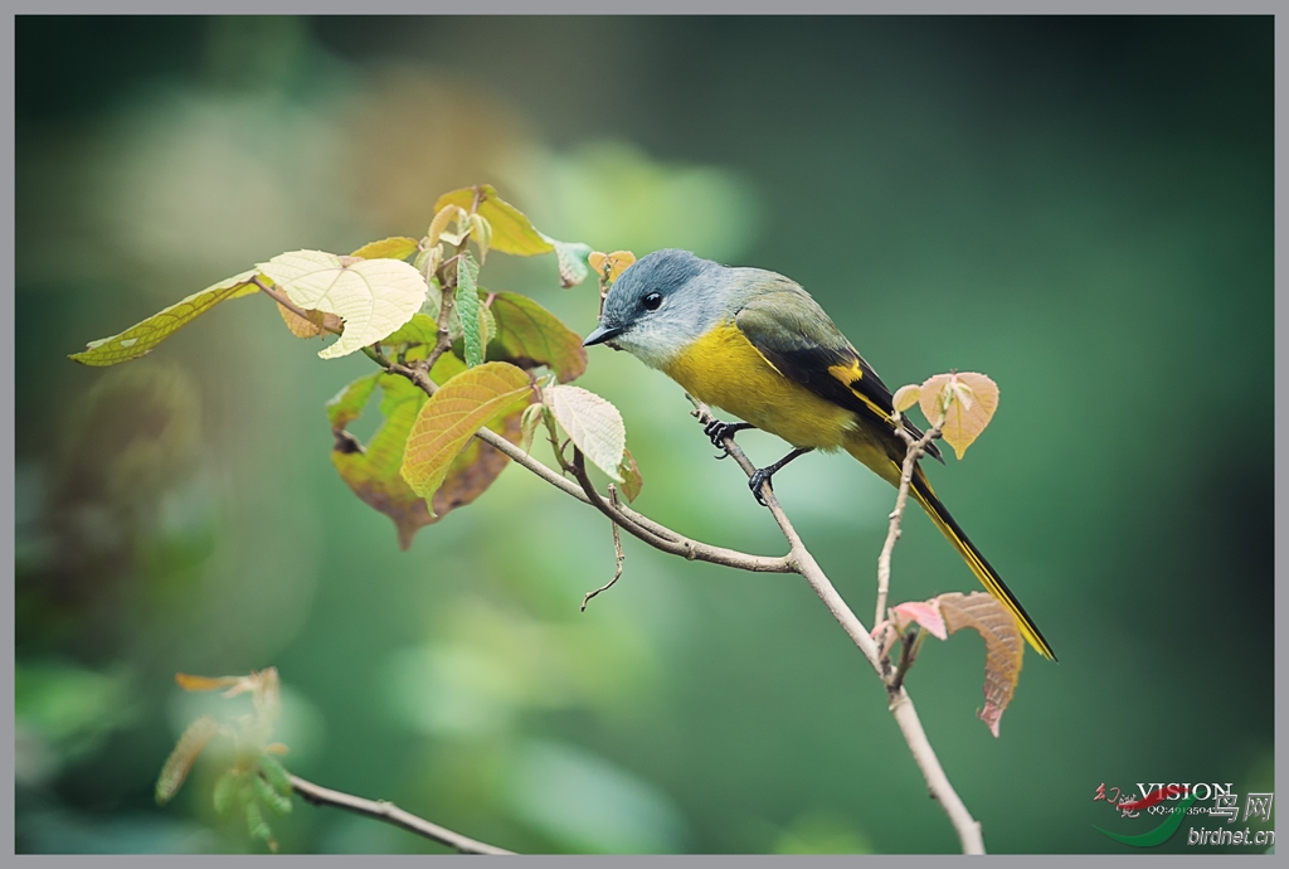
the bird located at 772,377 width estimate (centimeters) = 5.9
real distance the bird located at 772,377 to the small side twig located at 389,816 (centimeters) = 21.6
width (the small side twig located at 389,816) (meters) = 0.004
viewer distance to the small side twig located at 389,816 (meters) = 0.403
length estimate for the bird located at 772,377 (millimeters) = 197
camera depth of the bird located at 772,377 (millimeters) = 550
